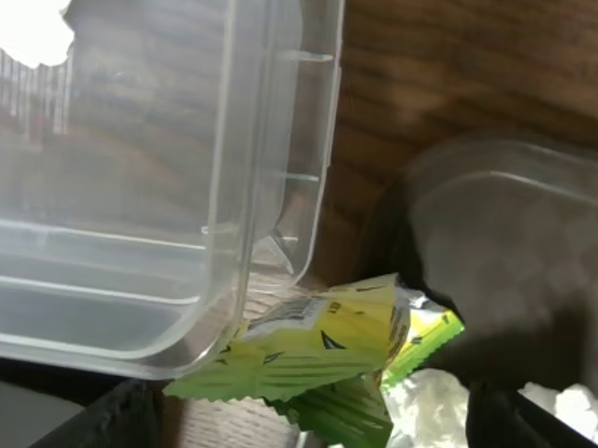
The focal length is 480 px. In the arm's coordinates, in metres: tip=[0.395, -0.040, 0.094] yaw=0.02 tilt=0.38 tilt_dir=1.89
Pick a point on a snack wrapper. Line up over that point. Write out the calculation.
Snack wrapper: pixel (339, 342)
Spot straight below the gripper: (301, 404)
Offset right in the picture ≈ 0.007 m
Offset up in the picture ≈ 0.012 m
Picture right, in the arm's axes = (cos(yaw), sin(yaw)) = (cos(0.02), sin(0.02)) = (1.000, 0.020)
Picture up, in the arm's axes = (-sin(yaw), cos(yaw)) = (-0.020, 1.000)
Move = offset right · picture right + offset up · picture up = 0.007 · (1.000, 0.020) + 0.012 · (-0.020, 1.000) = (0.007, 0.012) m
Goal = tip + move = (0.395, -0.040) + (0.007, 0.012) = (0.402, -0.028) m
Length of the move = √(0.007² + 0.012²) = 0.014 m
Lined up before the move (within 0.02 m)? 0.014 < 0.02, so yes
